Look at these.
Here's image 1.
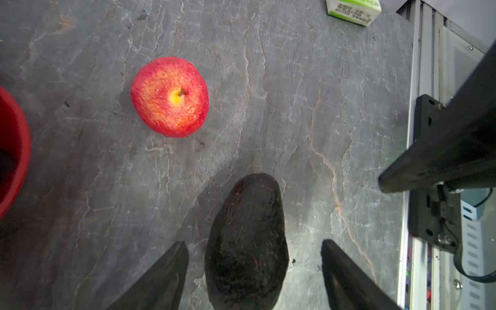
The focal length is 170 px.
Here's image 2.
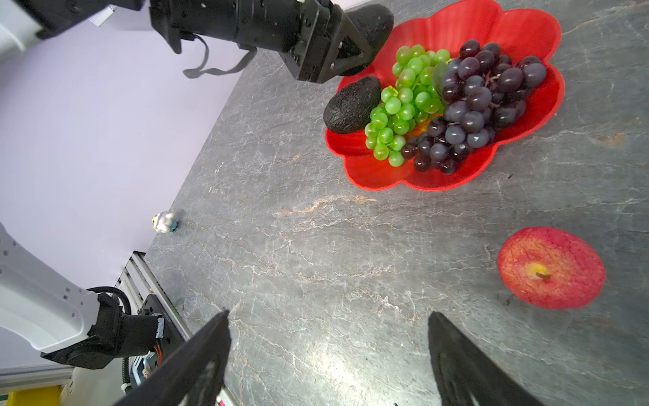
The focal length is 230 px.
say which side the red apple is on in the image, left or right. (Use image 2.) Right
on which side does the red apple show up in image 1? Left
